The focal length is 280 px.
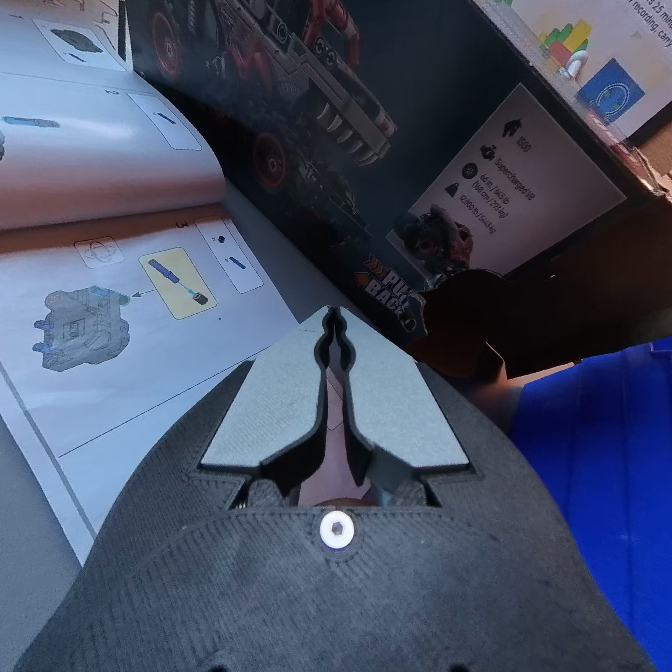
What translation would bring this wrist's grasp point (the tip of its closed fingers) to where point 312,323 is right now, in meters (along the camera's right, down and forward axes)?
(-0.009, 0.009, -0.035)

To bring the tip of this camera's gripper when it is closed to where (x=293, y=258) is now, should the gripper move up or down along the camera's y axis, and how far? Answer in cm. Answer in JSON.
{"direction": "up", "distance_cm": 4.0}

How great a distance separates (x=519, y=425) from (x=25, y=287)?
1.018 ft

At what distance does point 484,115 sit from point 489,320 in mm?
157

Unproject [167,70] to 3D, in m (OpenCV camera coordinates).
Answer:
(-0.102, -0.161, 0.171)

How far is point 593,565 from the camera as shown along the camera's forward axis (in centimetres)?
12.0

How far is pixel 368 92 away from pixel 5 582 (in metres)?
0.221

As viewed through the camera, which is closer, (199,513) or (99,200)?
(199,513)

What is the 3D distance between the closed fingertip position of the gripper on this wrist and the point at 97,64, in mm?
220

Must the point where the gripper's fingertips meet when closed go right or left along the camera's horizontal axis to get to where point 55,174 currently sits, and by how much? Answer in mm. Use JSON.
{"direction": "left", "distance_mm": 119}

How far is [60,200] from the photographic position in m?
0.124

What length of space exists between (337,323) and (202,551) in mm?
93

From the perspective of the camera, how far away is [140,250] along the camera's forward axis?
0.150 m

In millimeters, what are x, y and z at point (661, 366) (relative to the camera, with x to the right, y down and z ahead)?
(185, 18, 160)

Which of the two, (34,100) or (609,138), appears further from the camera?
(34,100)

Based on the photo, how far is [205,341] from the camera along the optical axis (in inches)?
5.79

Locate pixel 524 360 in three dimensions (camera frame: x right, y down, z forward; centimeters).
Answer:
(15.8, 2.0, 23.7)

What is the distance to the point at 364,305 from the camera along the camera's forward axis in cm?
19.9

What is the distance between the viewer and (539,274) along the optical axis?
0.182 meters

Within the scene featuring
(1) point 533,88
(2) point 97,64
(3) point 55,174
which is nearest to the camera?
(1) point 533,88

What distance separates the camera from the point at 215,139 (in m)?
0.183

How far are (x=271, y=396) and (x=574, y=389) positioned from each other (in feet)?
0.740

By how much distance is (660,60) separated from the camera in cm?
17.2

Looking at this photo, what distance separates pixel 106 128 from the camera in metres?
0.132

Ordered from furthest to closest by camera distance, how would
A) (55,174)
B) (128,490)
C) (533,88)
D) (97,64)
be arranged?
(97,64) → (55,174) → (533,88) → (128,490)

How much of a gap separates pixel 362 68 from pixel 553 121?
7.6cm
